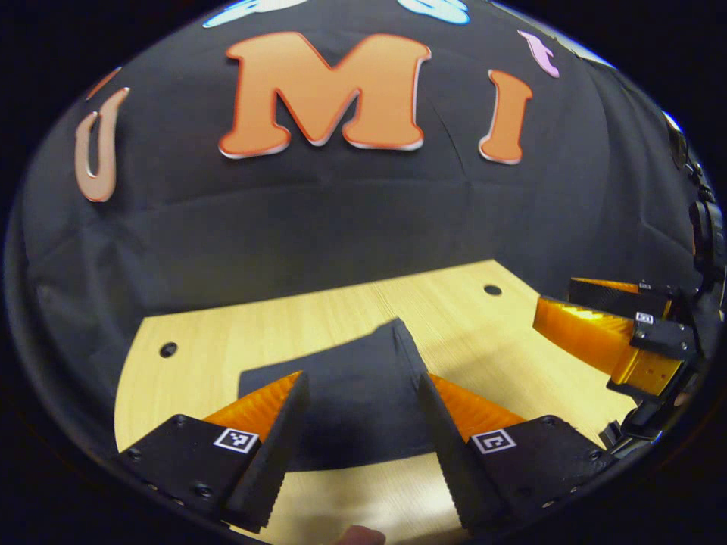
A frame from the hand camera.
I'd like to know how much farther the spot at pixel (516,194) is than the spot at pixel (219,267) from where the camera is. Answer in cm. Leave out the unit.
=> 12.2
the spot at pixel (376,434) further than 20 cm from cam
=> yes
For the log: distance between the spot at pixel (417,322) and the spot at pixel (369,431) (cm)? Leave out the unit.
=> 28.7
